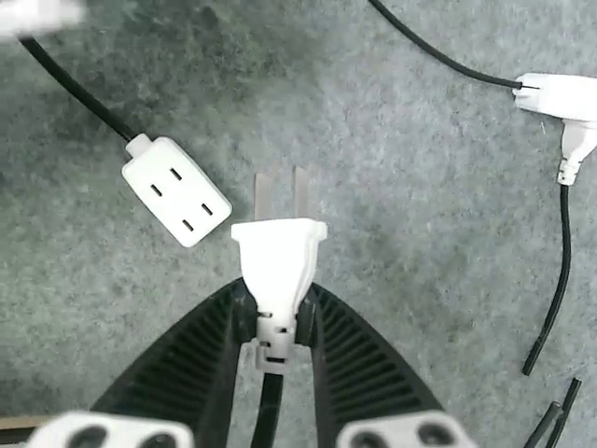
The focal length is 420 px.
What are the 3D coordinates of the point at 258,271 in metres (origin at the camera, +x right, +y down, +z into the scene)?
(-0.014, 0.013, 0.120)

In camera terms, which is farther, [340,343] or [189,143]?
[189,143]

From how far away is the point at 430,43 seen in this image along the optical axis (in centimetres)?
22.8

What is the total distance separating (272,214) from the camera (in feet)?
0.75

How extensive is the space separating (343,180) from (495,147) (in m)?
0.09

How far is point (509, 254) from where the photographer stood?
10.16 inches

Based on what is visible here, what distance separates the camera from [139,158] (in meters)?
0.20

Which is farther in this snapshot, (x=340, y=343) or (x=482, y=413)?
(x=482, y=413)

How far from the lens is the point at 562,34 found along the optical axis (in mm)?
240

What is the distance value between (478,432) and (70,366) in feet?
0.82

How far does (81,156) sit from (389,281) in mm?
177

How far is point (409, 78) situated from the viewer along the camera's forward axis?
22.9 centimetres

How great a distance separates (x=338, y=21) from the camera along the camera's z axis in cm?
21.7

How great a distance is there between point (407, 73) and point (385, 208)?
7.4cm

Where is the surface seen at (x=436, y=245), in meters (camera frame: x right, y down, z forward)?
(0.076, 0.012, 0.248)

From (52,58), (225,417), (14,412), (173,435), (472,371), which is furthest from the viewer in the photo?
(472,371)

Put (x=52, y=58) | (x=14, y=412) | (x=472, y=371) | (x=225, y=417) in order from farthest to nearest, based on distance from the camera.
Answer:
(x=472, y=371) > (x=14, y=412) > (x=52, y=58) > (x=225, y=417)

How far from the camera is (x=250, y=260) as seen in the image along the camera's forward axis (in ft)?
0.40

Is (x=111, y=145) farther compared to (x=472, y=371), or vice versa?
(x=472, y=371)

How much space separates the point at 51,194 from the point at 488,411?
0.944 feet

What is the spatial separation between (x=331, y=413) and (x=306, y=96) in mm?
173

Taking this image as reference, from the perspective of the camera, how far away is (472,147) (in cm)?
24.2

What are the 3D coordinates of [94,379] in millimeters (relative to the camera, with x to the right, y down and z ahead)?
(-114, 84, 228)
